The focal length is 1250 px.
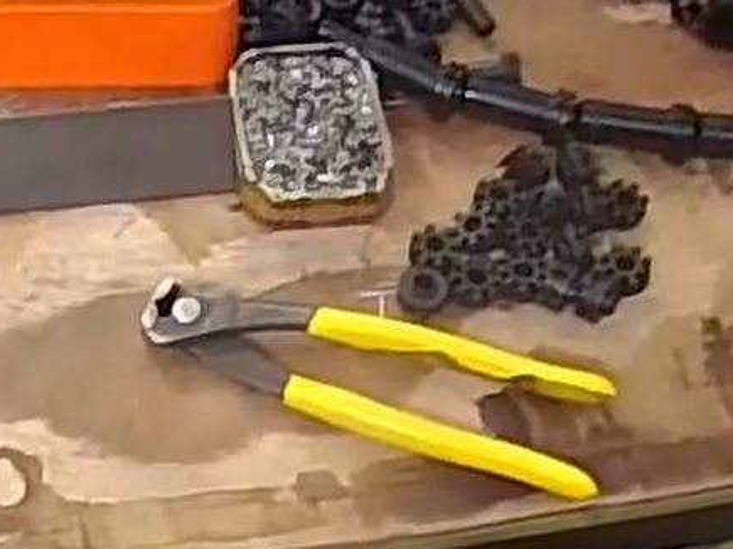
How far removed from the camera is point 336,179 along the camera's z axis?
0.495 m

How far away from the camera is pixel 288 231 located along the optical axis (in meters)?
0.495

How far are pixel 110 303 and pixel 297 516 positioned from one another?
0.111m

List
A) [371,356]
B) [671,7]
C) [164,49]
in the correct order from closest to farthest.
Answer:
[371,356] < [164,49] < [671,7]

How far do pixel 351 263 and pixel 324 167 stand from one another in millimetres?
42

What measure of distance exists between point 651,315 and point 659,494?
75mm

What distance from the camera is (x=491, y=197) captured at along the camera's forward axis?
49.9cm

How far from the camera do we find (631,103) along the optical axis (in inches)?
21.43

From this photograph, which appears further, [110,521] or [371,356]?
[371,356]

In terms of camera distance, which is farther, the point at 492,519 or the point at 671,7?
the point at 671,7

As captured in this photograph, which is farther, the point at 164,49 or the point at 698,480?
the point at 164,49

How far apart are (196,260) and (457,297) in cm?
10.1

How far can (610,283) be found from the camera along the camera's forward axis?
474 mm

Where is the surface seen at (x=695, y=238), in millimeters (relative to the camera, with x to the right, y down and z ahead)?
(129, -14, 508)

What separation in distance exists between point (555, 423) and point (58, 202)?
212 millimetres

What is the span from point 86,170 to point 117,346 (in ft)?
0.278

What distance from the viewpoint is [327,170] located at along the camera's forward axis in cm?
49.9

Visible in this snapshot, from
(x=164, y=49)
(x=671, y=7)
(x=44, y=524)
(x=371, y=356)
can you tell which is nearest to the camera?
(x=44, y=524)

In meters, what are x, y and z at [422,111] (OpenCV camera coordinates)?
(0.023, -0.069, 0.538)

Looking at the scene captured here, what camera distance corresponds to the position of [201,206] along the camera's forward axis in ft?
1.621

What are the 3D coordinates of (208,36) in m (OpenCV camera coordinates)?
(-0.067, -0.101, 0.524)

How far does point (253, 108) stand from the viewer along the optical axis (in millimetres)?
507

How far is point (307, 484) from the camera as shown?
42.5cm
